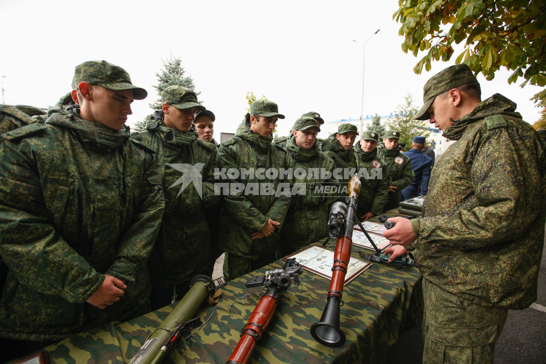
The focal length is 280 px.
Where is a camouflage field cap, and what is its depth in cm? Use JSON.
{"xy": [106, 77], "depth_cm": 93.6}
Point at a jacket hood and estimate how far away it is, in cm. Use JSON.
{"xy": [87, 127], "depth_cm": 91.5}
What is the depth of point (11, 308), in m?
0.851
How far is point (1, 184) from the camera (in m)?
0.775
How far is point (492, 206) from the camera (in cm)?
79.2
